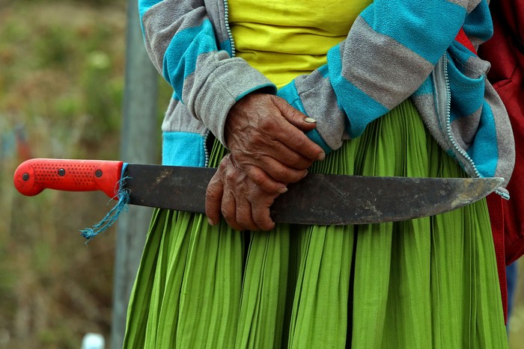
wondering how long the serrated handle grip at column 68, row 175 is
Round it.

~14 centimetres

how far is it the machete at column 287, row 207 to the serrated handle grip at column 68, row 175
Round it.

~30 centimetres

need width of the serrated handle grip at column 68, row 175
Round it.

~4 centimetres

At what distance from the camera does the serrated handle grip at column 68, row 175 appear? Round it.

~135 centimetres

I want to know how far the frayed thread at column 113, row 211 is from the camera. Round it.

~133 centimetres

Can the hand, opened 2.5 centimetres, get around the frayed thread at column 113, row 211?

yes

